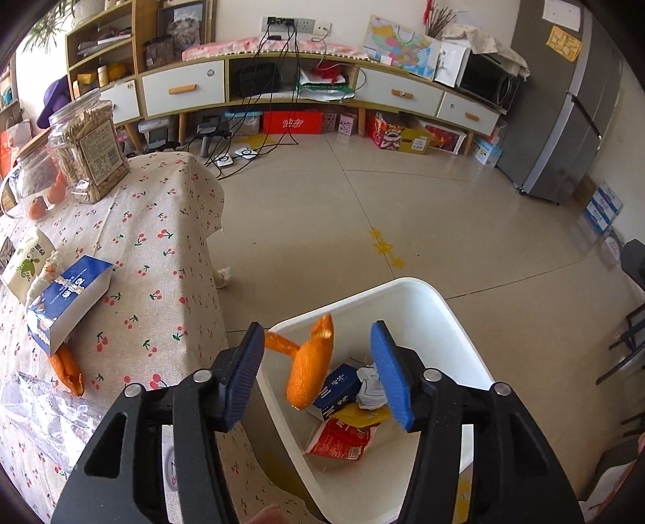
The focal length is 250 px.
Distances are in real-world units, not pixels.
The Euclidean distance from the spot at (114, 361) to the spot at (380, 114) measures 1.286 meters.
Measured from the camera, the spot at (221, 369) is 0.079 meters away.
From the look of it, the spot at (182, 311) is 0.176 meters from the camera.
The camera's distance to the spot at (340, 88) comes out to 0.870 meters.
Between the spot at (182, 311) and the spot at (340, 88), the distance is 1.084 meters.
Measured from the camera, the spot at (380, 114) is 1.018 meters away.
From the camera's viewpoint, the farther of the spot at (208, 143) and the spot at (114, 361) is the spot at (208, 143).
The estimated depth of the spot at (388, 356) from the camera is 0.089 meters.
